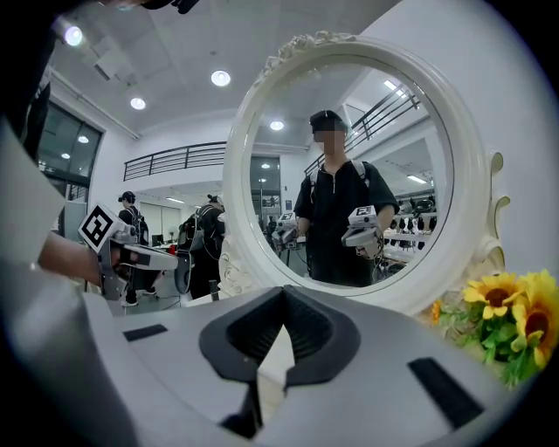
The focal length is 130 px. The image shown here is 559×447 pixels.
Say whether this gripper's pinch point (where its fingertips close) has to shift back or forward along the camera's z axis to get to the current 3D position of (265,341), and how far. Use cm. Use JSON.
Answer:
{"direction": "back", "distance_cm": 2.9}

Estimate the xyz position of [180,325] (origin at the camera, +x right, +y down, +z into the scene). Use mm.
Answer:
(-49, 48, 43)

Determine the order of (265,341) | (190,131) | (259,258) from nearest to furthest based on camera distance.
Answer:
(265,341)
(259,258)
(190,131)

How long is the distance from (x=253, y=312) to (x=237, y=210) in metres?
0.287

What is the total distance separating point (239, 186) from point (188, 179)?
4.142 meters

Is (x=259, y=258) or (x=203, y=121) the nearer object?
(x=259, y=258)

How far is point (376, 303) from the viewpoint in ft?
0.501

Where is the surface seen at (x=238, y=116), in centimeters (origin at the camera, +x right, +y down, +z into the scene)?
(-13.8, -31.9, 32.5)

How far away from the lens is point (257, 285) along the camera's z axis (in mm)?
300

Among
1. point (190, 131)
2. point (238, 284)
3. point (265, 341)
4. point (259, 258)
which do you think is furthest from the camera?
point (190, 131)

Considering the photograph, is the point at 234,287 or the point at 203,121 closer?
the point at 234,287

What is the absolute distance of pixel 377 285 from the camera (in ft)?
0.613

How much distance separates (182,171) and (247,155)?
4.299m

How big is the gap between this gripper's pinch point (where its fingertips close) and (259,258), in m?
0.191

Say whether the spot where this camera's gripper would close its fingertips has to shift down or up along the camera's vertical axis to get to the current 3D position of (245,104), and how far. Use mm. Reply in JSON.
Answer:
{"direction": "up", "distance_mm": 403}

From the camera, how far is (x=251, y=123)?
338 millimetres

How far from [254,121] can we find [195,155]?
14.052ft

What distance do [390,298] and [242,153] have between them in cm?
46.4

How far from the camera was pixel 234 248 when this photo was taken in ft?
1.095

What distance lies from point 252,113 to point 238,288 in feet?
1.651

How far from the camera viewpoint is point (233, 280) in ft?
1.060

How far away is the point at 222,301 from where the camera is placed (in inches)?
2.90

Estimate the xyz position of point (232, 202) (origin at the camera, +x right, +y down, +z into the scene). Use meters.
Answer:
(-0.131, -0.049, 0.325)

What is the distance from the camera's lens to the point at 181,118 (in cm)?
293.8

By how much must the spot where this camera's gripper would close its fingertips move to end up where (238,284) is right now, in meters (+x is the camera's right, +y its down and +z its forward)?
(-0.117, 0.114, 0.221)

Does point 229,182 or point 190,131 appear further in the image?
point 190,131

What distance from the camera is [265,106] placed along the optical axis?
0.323 metres
